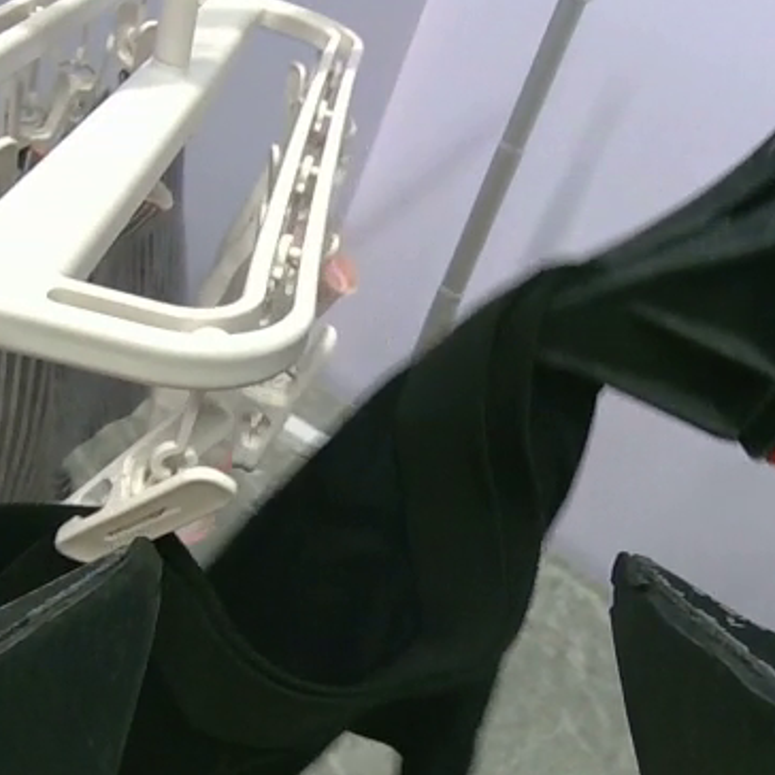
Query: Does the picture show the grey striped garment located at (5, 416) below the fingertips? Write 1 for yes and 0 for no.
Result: 0.
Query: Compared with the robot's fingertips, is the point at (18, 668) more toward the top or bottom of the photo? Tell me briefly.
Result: The point at (18, 668) is closer to the bottom edge than the robot's fingertips.
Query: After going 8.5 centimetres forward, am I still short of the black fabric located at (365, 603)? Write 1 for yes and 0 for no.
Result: 0
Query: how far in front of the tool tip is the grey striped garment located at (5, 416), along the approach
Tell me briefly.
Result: Looks like 19.3 centimetres.
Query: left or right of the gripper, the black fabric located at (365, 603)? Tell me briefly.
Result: Left for the black fabric located at (365, 603).
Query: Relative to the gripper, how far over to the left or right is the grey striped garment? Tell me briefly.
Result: I'd say 19.7 centimetres left.
